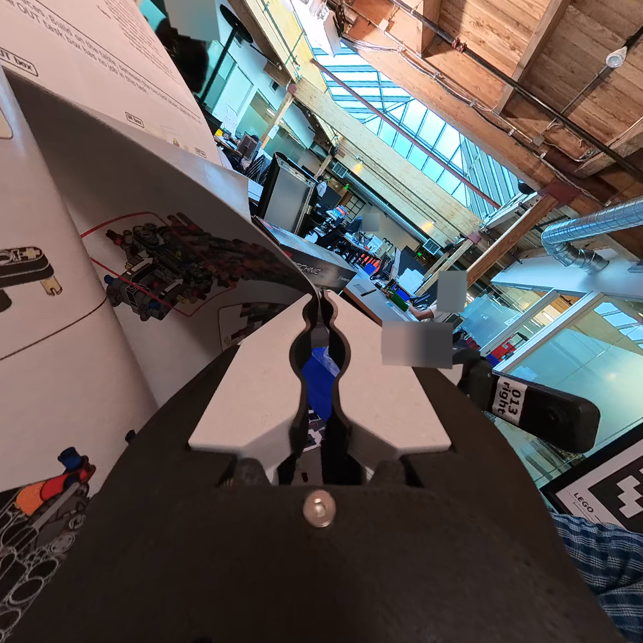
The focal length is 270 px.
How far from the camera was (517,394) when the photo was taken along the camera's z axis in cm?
26.1

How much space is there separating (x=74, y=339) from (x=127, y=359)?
21mm

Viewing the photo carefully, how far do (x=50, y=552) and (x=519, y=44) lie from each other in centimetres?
448.6

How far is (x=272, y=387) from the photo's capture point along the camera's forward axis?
79 mm

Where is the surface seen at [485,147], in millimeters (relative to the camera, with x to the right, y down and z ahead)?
(2169, -2302, 3577)

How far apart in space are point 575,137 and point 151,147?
4780 mm

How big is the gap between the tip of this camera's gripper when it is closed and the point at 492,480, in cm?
11.3

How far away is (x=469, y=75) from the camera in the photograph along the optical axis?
3.382 meters

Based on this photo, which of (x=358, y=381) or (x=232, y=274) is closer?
(x=358, y=381)

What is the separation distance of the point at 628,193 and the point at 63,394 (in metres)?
4.977

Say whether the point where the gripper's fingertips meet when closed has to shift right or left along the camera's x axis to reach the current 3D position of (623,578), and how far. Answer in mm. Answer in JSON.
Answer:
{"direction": "right", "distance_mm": 353}

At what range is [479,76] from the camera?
334.4 cm

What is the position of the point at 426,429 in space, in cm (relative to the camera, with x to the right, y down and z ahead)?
(2.6, 2.7, 6.7)

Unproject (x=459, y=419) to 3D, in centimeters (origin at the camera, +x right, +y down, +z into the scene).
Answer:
(3.6, 2.5, 6.9)

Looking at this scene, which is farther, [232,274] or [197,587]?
[232,274]

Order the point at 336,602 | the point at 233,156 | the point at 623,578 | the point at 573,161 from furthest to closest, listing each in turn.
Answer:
1. the point at 233,156
2. the point at 573,161
3. the point at 623,578
4. the point at 336,602

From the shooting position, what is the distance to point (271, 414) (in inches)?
2.80

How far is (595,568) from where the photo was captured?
33.1 centimetres

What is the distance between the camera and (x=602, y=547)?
0.340 metres

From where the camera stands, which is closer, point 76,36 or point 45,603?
point 45,603

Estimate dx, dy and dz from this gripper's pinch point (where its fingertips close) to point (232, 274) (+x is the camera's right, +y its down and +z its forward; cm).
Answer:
(-5.6, -1.5, 2.0)

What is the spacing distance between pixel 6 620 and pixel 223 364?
0.074 meters

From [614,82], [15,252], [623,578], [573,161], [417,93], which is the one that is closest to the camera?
[15,252]

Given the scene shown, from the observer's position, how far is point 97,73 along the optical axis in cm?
13.3

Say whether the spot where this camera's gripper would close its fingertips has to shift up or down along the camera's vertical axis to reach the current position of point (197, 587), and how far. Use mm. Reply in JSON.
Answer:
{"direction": "down", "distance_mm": 55}

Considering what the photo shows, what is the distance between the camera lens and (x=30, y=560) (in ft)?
0.215

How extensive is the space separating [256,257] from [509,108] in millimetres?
4743
